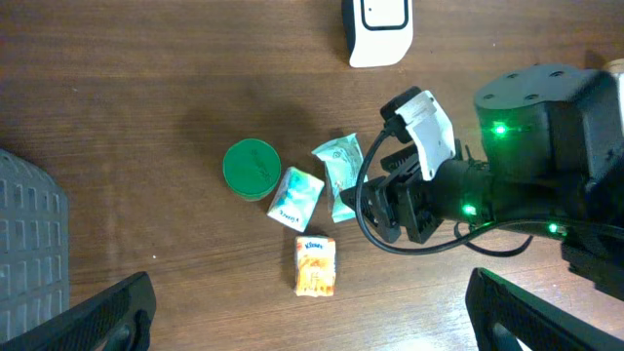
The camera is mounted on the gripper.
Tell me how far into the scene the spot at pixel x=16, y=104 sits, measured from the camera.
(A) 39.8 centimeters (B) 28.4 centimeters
(A)
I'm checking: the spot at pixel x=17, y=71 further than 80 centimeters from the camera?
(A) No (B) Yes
(A)
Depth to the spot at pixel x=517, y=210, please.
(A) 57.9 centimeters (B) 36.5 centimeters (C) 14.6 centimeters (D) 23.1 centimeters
(D)
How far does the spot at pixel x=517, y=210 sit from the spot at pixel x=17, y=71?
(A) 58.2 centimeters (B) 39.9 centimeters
(A)
